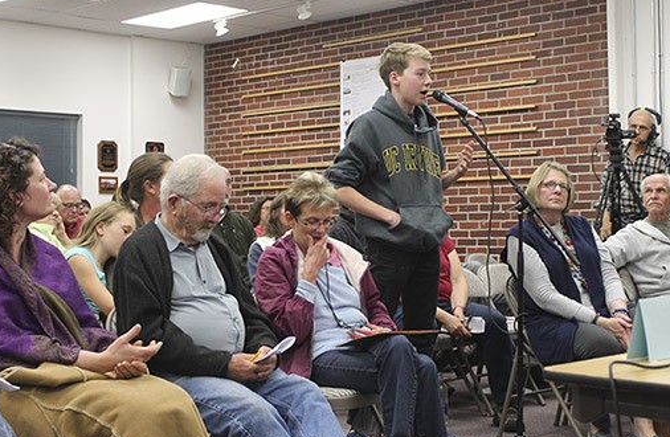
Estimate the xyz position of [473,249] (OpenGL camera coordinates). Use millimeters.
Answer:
(1090, -245, -8225)

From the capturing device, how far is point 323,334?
3640mm

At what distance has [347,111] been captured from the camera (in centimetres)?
908

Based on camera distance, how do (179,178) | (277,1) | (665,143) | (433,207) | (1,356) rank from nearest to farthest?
(1,356) → (179,178) → (433,207) → (665,143) → (277,1)

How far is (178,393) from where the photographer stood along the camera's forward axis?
254 centimetres

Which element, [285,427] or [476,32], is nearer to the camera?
[285,427]

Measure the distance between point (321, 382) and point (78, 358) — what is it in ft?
3.75

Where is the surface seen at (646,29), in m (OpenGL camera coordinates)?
(2.20, 1.33, -7.35)

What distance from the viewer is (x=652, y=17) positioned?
288 inches

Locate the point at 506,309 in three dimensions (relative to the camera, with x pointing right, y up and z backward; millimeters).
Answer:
(1015, -537, -6185)

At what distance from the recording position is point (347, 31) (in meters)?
9.15

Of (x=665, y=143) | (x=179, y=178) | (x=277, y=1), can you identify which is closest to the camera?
(x=179, y=178)

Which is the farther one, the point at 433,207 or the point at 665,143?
the point at 665,143

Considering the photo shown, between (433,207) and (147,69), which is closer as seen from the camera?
(433,207)

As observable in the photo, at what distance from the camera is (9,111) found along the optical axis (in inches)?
361

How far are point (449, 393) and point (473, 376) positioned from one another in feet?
1.61

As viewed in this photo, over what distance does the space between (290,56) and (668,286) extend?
518cm

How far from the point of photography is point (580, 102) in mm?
7642

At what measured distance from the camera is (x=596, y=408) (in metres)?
2.41

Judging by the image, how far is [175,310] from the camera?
2.97m

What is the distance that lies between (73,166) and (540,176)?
5.85 metres

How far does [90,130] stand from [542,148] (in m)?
4.22

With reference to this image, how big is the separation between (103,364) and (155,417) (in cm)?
25
